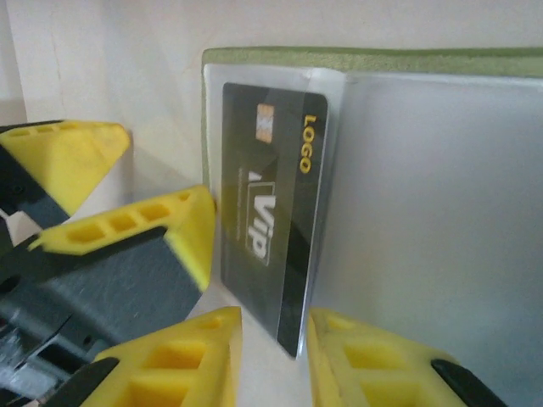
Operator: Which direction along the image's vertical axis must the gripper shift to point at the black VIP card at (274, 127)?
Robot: Up
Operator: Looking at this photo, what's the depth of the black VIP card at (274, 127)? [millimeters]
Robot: 113 millimetres
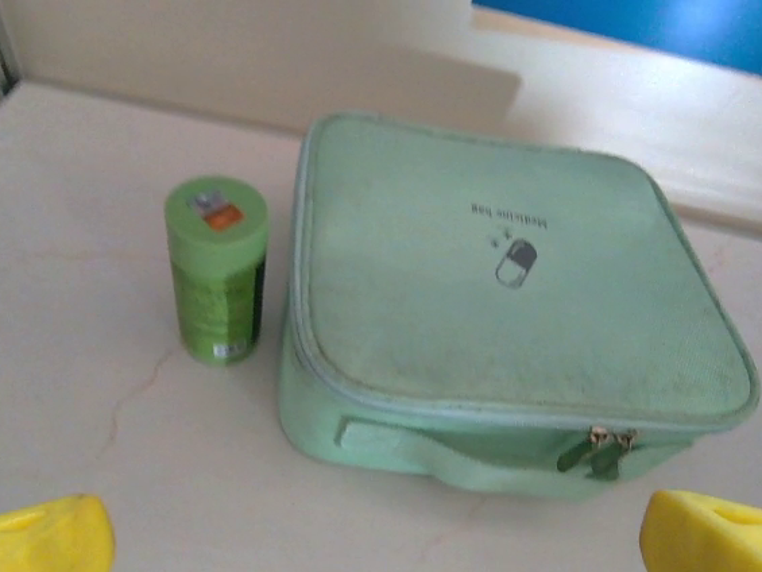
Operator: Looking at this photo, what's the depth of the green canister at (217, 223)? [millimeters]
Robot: 251 millimetres
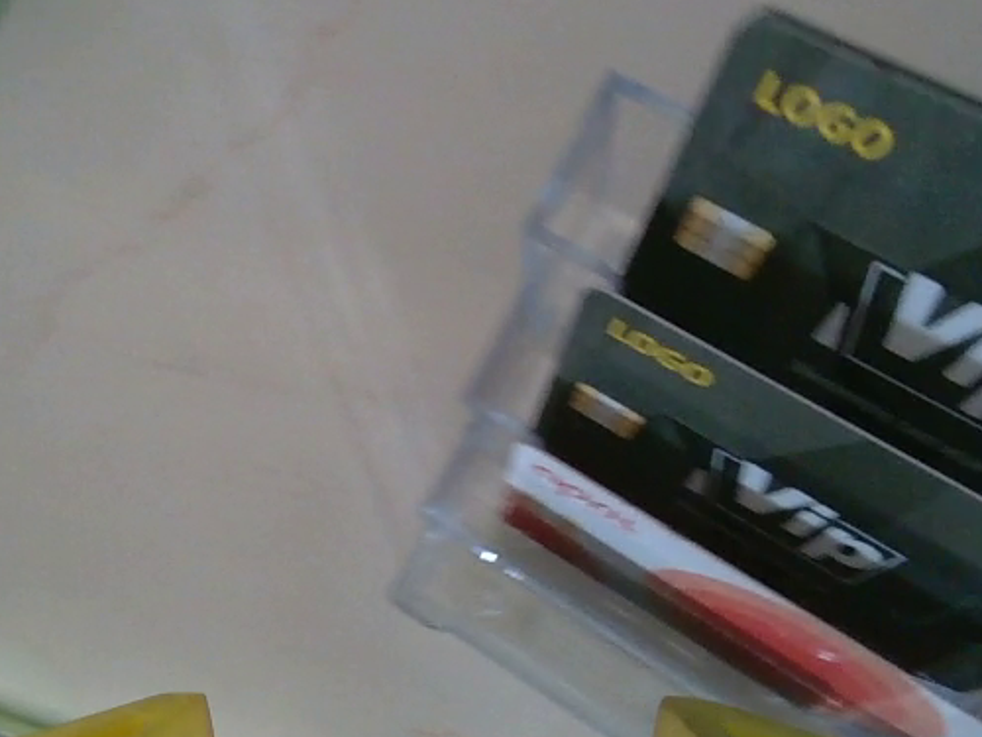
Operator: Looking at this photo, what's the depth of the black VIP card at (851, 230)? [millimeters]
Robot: 93 millimetres
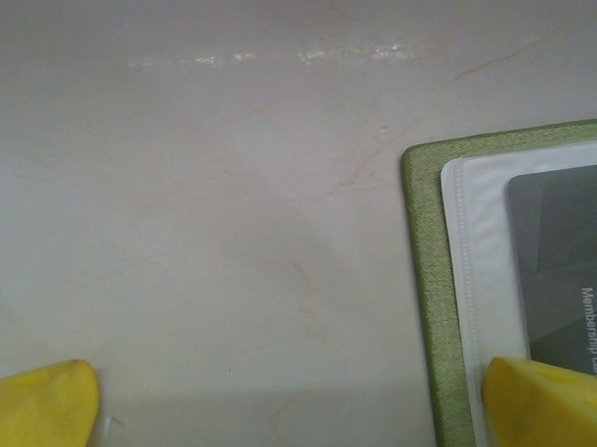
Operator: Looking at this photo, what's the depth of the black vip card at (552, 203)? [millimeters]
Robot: 100 millimetres
